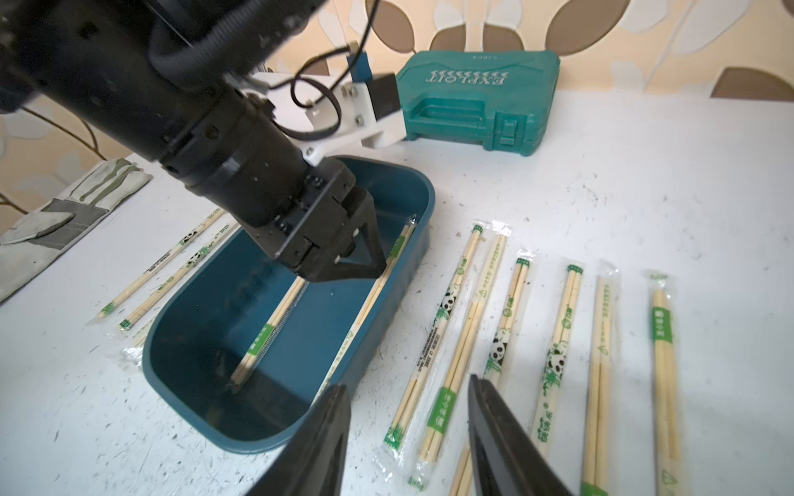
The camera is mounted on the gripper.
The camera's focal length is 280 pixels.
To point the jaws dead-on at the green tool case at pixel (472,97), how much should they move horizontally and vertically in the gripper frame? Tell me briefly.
Correction is 0.091 m to the right and 0.085 m up.
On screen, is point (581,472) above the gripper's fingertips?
No.
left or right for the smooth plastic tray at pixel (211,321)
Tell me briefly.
For the smooth plastic tray at pixel (211,321), it's left.
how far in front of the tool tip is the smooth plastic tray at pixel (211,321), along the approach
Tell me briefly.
Roughly 0.138 m ahead of the tips.
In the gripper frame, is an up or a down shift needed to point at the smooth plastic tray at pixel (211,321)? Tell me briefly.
Move the gripper down.
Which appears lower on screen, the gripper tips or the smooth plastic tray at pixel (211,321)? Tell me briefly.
In the photo, the gripper tips appear lower than the smooth plastic tray at pixel (211,321).
